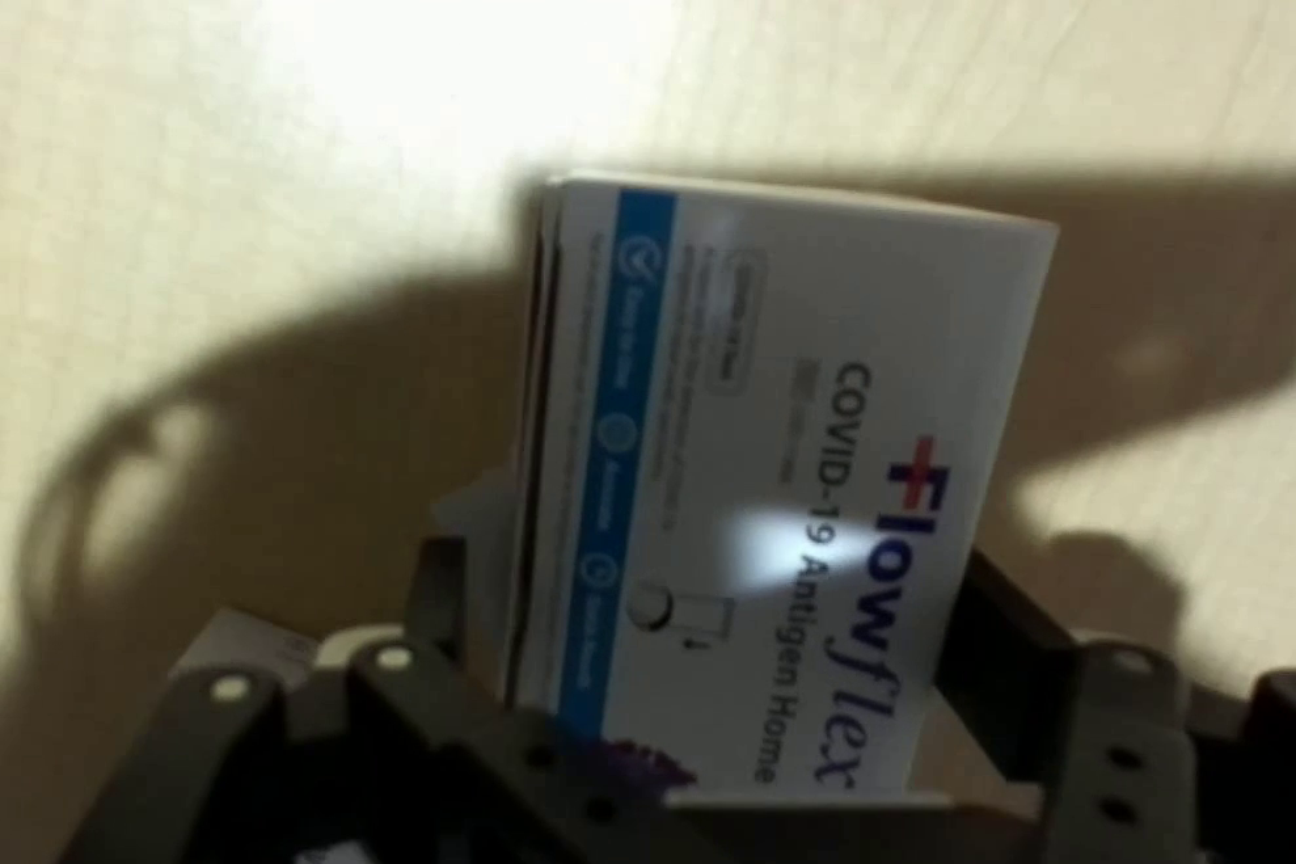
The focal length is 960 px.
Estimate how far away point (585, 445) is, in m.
0.147
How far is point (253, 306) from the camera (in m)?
0.197
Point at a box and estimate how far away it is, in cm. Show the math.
Location: (780, 329)
Edge pixels: (516, 462), (977, 515)
Size in the image = √((977 - 516)² + (515 - 462)²) = 464 px
Actual size ≈ 7.0 cm
Depth = focal length × actual size / size in the image = 960 × 7.0 / 464 = 14.5 cm
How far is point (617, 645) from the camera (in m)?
0.155
